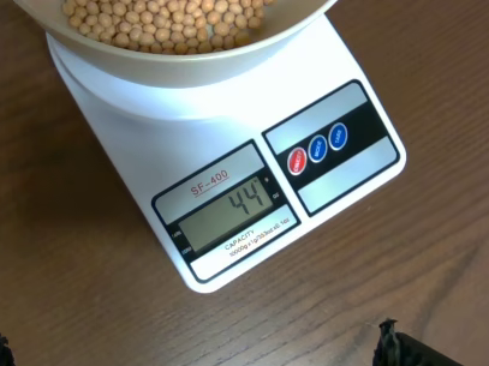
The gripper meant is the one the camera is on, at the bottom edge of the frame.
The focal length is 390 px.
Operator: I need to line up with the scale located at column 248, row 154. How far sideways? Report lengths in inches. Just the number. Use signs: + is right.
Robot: 1.2
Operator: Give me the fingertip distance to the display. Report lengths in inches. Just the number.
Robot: 5.1
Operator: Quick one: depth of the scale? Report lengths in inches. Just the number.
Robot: 8.5
